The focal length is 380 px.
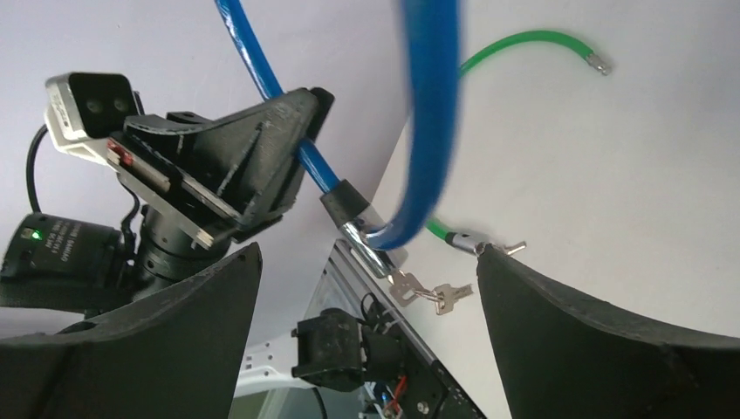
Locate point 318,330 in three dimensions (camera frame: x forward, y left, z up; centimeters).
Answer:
(45.1, 6.6, -14.5)

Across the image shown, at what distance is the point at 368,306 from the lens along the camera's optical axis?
618 millimetres

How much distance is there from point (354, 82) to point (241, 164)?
518mm

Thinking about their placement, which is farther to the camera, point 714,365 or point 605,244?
point 605,244

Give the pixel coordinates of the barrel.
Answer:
[366,240]

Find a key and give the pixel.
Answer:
(403, 281)

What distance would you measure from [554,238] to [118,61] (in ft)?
2.03

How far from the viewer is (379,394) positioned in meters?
0.54

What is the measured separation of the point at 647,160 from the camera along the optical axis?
0.32 m

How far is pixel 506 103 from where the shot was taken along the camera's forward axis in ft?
1.58

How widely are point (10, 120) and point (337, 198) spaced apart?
572 millimetres

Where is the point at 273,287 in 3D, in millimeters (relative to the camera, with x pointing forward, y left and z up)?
(770, 204, -159)

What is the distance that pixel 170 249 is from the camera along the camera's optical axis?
24.3cm

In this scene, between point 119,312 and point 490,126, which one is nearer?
point 119,312

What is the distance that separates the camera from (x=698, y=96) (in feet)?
0.99

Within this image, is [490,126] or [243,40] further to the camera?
[490,126]

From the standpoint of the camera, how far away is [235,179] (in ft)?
0.70

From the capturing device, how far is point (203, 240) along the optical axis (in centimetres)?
20.8

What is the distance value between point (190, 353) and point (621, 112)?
40.4 centimetres
